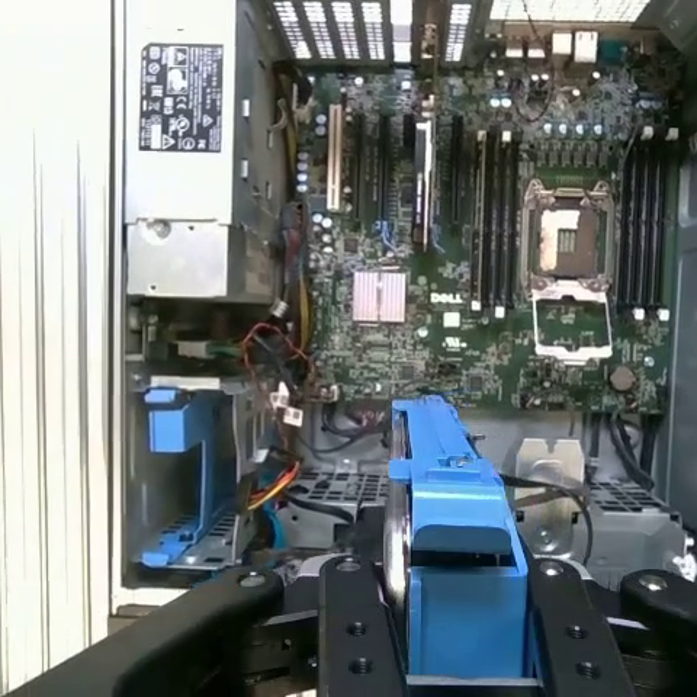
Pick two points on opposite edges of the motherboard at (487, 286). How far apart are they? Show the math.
Real size ~ 28.6 cm
Edge pixels: (487, 67), (487, 407)
Apparent size = 407 - 67 = 340 px
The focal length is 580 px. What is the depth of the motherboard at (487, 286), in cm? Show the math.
Distance = focal length * real size / apparent size = 580 * 28.6 / 340 = 48.8 cm
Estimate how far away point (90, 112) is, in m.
0.51
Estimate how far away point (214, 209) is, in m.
0.35
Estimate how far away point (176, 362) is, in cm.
39.0
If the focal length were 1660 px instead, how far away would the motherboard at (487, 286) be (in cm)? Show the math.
Distance = focal length * real size / apparent size = 1660 * 28.6 / 340 = 139.6 cm
